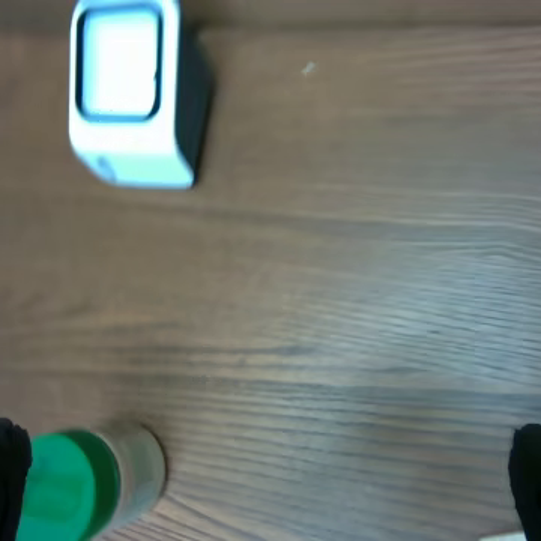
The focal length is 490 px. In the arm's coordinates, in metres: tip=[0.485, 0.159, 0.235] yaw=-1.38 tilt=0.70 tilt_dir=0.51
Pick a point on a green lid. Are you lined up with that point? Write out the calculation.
Green lid: at (69, 498)
Where the gripper would land if it went straight down: (373, 403)
Offset right in the image ≈ -0.163 m
Offset up in the image ≈ -0.052 m
Image right, in the arm's axes = (cos(yaw), sin(yaw)) = (cos(-1.38), sin(-1.38)) = (0.190, -0.982)
Image up, in the arm's axes = (-sin(yaw), cos(yaw)) = (0.982, 0.190)
Move = offset right × image right + offset up × image up = -0.163 × (0.190, -0.982) + (-0.052) × (0.982, 0.190) = (-0.082, 0.150) m
Goal = tip + move = (0.485, 0.159) + (-0.082, 0.150) = (0.403, 0.309) m
Length of the move = √((-0.082)² + 0.150²) = 0.171 m
Lined up (within 0.02 m)? 0.171 ≥ 0.02, so no
